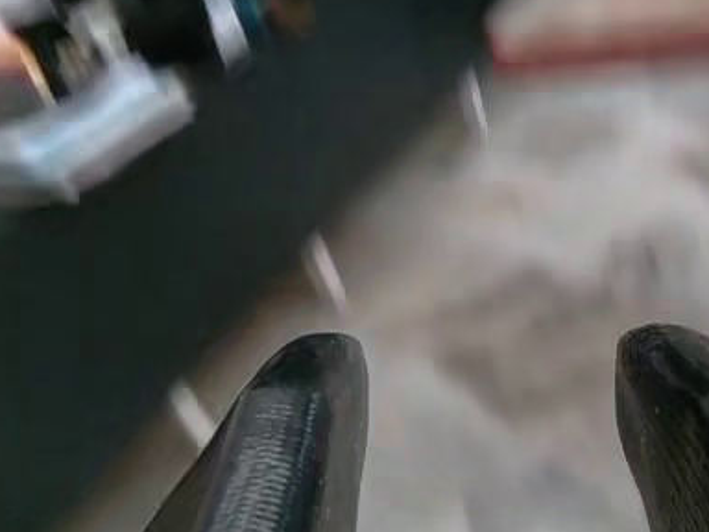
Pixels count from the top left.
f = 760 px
Looking at this photo, would you say pixel (85,198) is nearer to the camera than pixel (231,492)? (yes/no)
No
Need depth of pixel (564,525) from the camera.
Depth: 0.917m.
Distance between pixel (63,115) and pixel (85,198) please
Roughly 0.095m in a straight line.
how much further back is pixel (427,490) compared to pixel (588,52)
The gap is 0.691m.
Next, the distance between pixel (564,525) and pixel (427,490).
It's about 0.201m.
distance camera pixel (189,510)
Somewhere near 0.062m.
